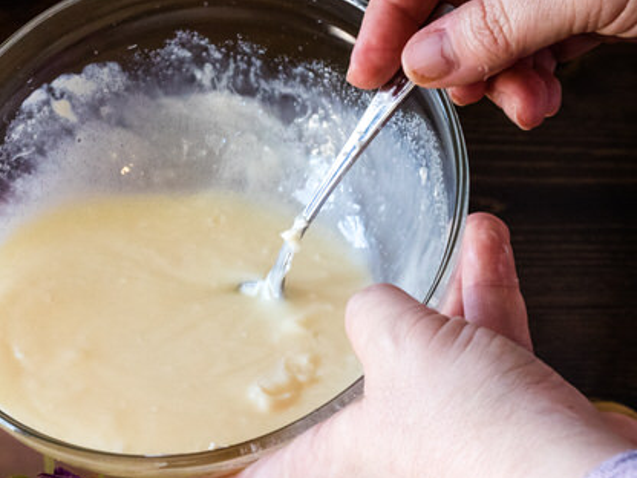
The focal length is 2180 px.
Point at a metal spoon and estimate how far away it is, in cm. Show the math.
Pixel: (331, 181)
Edges: (256, 294), (403, 75)
Size in the image = √((403 - 256)² + (294 - 75)²) = 264 px
Real size ≈ 8.2 cm
Distance = focal length × real size / size in the image = 2180 × 8.2 / 264 = 67.7 cm
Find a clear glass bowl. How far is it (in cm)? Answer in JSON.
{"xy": [179, 57], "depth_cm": 72.8}
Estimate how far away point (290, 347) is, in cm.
66.7
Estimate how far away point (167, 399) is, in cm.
65.9
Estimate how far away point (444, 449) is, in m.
0.597
